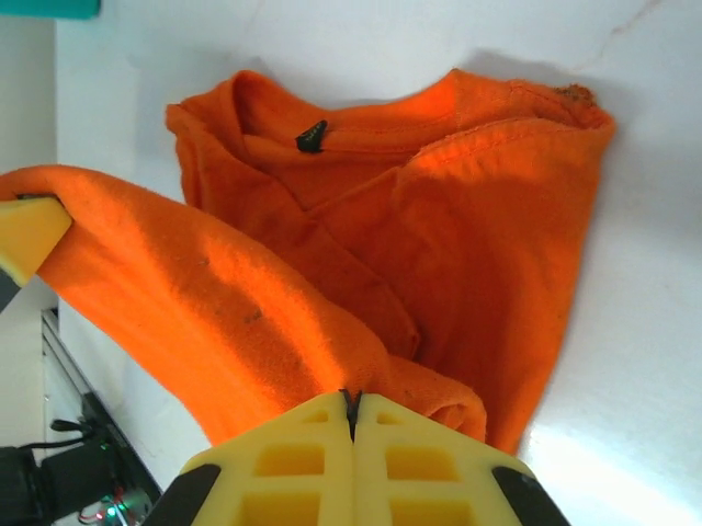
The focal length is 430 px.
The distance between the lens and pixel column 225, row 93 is 0.23m.
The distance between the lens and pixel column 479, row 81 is 0.15m.
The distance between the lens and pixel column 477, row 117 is 0.15m.
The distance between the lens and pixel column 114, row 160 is 0.40m.
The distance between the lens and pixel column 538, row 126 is 0.13m.
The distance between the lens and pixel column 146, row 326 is 0.19m.
